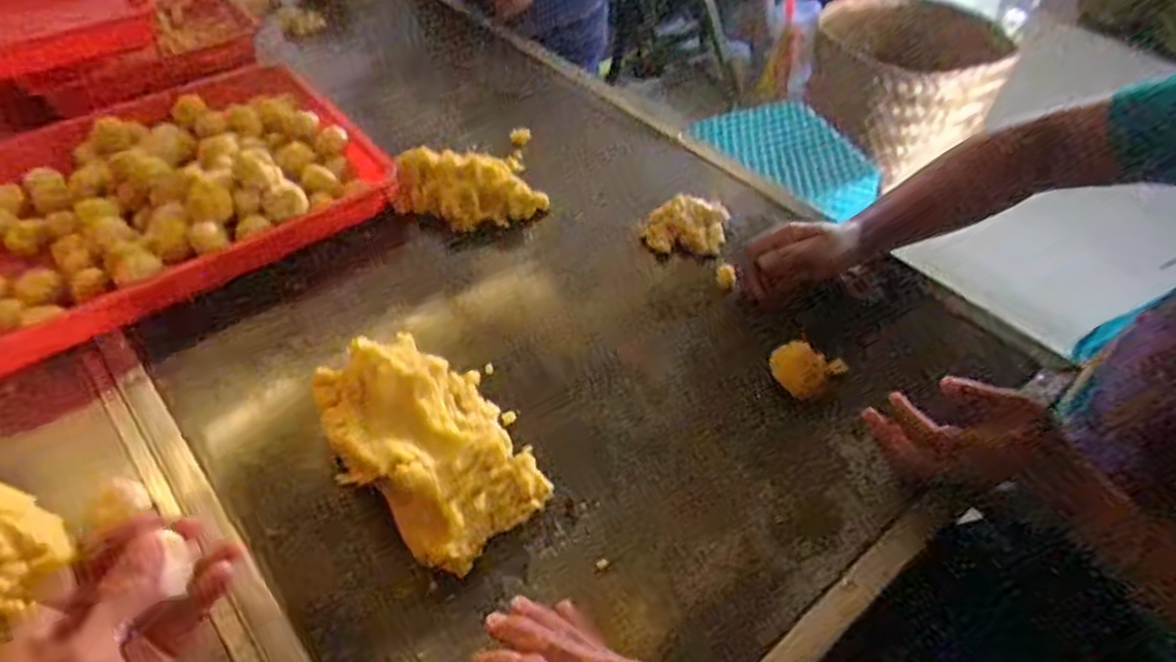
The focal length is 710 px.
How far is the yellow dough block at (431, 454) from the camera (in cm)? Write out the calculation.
Edges: (350, 341), (511, 530)
Real size: about 17.4 cm
Size in pixels = sqrt((511 - 350)^2 + (530 - 341)^2) = 248 px
Depth = focal length * real size / size in pixels = 710 * 17.4 / 248 = 49.8 cm
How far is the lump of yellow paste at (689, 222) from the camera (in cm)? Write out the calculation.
Edges: (638, 227), (726, 226)
Real size: about 8.6 cm
Size in pixels = sqrt((726 - 638)^2 + (227 - 226)^2) = 88 px
Depth = focal length * real size / size in pixels = 710 * 8.6 / 88 = 69.4 cm
